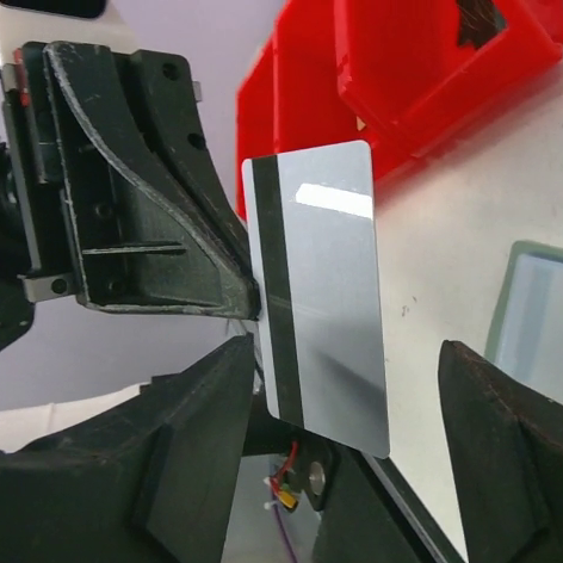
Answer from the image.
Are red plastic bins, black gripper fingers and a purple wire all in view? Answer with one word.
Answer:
Yes
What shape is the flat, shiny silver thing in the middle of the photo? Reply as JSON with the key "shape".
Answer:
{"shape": "rectangle"}
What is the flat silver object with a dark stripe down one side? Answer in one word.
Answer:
Card
